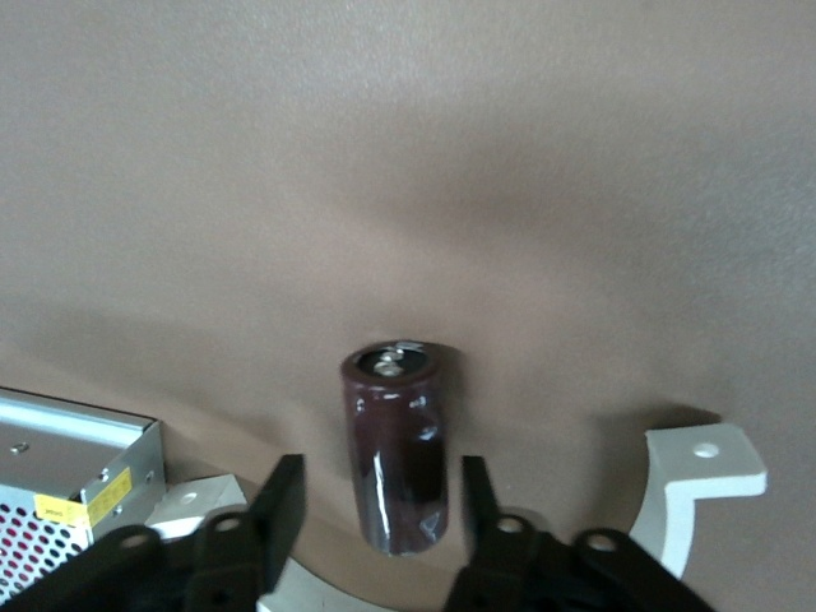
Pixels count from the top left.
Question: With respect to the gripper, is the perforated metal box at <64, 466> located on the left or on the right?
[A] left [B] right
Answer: [A]

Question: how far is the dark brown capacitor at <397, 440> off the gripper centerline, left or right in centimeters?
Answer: right: 0.6 centimeters

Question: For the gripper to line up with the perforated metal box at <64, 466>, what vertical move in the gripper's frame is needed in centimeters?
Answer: up: 0.9 centimeters

